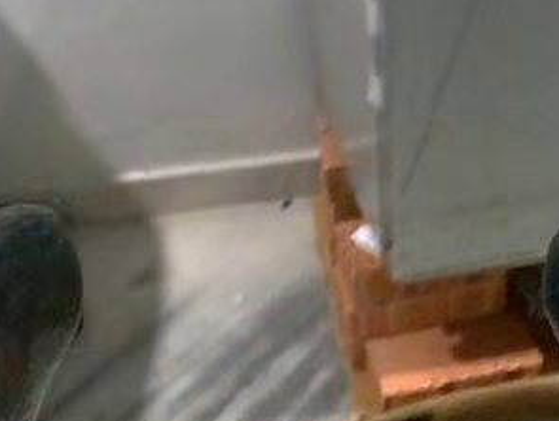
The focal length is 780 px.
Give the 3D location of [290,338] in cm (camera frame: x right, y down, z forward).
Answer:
(1.6, 17.7, 107.8)

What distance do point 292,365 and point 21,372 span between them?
0.977 m

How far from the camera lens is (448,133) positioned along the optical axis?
752 mm

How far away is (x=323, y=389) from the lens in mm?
1004

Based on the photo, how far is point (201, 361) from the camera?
1.057 m

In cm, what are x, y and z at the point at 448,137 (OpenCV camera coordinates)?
(16.4, -7.1, 75.4)

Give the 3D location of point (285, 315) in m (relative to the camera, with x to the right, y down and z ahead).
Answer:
(0.008, 0.150, 1.112)

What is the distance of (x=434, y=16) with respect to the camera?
2.211 feet

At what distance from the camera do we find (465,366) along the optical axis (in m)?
0.935

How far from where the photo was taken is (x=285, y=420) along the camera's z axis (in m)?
0.975

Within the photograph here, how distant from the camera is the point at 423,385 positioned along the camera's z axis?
36.23 inches

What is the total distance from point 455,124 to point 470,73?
54 millimetres

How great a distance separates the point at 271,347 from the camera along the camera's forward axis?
106.6 cm

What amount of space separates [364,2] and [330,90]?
14.26 inches

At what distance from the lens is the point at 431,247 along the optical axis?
0.831 m

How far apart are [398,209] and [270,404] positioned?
0.344 m
